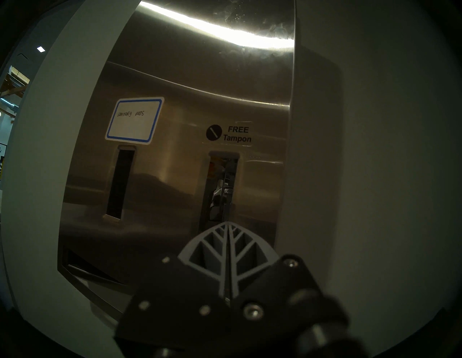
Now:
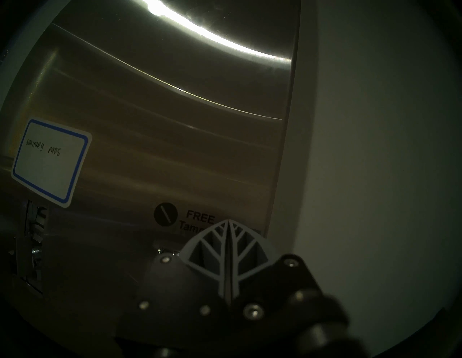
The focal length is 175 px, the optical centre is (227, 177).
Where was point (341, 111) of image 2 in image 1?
[319, 99]
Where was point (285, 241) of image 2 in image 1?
[288, 179]
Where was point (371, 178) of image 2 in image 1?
[342, 141]
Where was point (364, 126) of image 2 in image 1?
[336, 107]
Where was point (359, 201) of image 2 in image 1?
[335, 155]
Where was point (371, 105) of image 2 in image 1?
[341, 93]
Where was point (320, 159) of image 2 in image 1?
[307, 130]
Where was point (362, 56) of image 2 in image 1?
[336, 58]
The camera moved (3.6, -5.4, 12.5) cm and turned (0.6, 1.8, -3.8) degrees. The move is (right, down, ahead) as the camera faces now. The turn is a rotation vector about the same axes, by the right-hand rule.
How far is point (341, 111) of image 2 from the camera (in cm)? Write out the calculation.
Same point in image 1: (319, 99)
Lens distortion: too large to triangulate
Depth ≈ 20.7 cm
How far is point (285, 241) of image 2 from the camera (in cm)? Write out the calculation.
Same point in image 1: (288, 179)
Lens distortion: small
With the camera's turn undone = (288, 179) rotated by (-0.6, -1.8, 3.8) degrees = (282, 185)
Disparity in y = 185 − 241 = -56 px
Pixels from centre = 185 − 177 = 8 px
Depth = (focal length × move down − pixels from centre × move ahead) / disparity = (175 × (-5.4) − 8 × 12.5) / (-56) = (-945 − 100) / (-56) = -1045 / (-56) = 18.7 cm
